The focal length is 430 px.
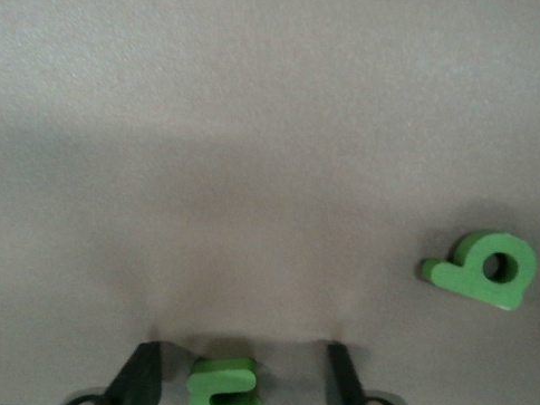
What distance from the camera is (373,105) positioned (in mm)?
138

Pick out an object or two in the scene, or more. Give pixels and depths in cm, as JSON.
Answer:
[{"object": "table", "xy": [243, 111], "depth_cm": 13.9}]

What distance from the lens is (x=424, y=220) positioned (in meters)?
0.143

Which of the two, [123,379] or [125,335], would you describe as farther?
[125,335]

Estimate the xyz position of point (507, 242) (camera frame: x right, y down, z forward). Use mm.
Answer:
(74, 13, 134)

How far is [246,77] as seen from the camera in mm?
137

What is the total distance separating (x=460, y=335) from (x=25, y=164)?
0.158 metres

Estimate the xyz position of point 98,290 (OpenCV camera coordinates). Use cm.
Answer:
(-5.9, 3.0, 14.7)

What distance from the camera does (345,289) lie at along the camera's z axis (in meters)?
0.146

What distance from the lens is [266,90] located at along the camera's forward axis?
5.42 inches

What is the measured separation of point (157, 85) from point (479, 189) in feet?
0.358

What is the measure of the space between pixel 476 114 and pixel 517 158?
0.066 ft

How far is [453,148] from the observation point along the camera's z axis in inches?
5.50

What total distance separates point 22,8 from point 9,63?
0.017 m

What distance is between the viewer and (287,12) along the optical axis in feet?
0.442

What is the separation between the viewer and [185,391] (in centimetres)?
15.1
